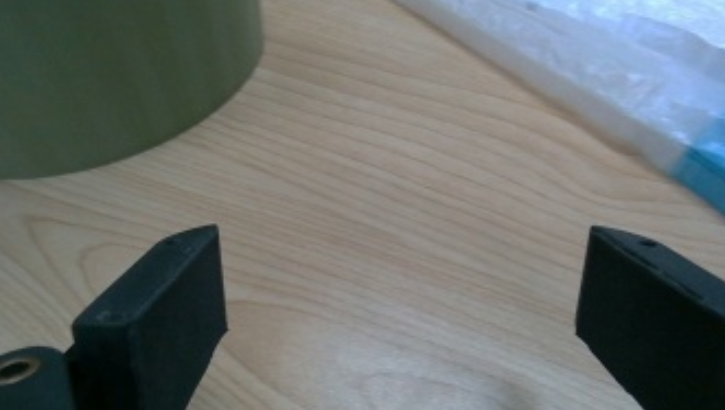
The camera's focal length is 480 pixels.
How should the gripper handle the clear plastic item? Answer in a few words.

Pinch it gently, without tearing it.

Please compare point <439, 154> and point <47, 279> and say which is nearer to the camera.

point <47, 279>

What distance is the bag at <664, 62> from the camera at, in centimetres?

17.3 centimeters

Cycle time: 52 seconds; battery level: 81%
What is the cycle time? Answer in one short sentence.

The cycle time is 52 seconds.

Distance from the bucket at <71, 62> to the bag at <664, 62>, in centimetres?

20.0 centimeters

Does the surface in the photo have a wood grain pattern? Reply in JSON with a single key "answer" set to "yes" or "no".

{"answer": "yes"}

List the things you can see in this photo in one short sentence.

A green rounded object, a clear plastic item with a blue part, and two black gripper fingers are seen over a wood-grain surface.

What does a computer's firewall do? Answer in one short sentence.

A firewall monitors network traffic and blocks connections that aren't allowed.

